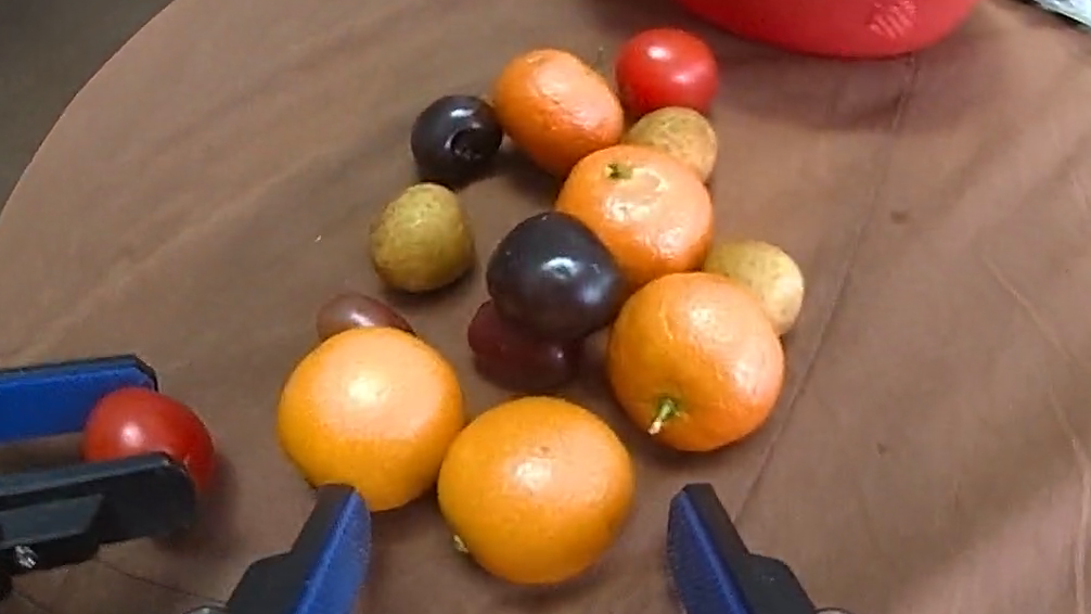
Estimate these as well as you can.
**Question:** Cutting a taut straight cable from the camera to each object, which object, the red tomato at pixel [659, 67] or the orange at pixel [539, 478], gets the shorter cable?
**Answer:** the orange

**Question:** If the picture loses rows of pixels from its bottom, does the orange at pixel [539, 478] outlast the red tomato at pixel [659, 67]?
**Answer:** no

